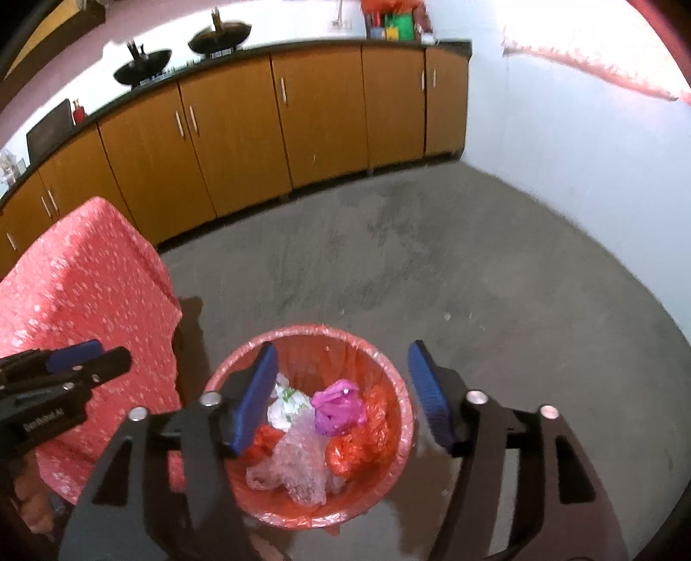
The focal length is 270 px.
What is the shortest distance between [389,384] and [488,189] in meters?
1.31

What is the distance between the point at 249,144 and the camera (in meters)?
0.95

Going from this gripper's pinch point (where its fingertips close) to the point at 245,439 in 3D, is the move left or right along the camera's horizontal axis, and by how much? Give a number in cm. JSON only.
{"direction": "left", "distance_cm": 3.1}

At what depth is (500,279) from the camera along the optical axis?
76.6 centimetres

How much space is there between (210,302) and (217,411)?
0.85 m

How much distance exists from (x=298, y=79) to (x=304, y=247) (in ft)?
2.37

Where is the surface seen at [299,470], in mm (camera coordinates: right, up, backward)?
(-56, -237, -267)

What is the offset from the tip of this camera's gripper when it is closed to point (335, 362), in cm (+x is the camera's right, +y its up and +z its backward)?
(-1.3, -8.6, -26.2)

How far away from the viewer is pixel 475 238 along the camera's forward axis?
36.43 inches

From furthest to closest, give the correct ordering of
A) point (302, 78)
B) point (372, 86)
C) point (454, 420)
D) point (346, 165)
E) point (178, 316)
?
point (346, 165), point (372, 86), point (302, 78), point (178, 316), point (454, 420)

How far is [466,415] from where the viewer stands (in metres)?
0.07

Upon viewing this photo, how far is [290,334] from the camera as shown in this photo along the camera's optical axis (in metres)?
0.37

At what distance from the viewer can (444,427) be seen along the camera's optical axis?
0.07m

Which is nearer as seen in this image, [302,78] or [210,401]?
[210,401]

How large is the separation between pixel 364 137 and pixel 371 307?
0.89 meters

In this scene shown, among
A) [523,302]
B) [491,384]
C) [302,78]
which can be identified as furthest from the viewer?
[302,78]

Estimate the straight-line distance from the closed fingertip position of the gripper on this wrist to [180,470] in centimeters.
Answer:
32.6

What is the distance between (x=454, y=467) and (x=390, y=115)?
4.643 feet

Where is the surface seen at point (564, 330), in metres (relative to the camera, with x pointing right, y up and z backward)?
(0.670, -0.148, -0.587)

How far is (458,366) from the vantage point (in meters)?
0.58

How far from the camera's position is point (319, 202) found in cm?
120.0

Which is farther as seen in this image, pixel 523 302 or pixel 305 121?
pixel 305 121

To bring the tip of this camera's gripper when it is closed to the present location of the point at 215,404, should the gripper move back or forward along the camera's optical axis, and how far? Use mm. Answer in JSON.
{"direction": "back", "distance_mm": 60}

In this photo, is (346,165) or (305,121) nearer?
(305,121)

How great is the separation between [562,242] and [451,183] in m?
0.67

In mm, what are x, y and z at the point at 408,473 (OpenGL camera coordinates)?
(129, -386, -419)

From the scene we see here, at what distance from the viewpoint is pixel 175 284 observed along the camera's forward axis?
35.26 inches
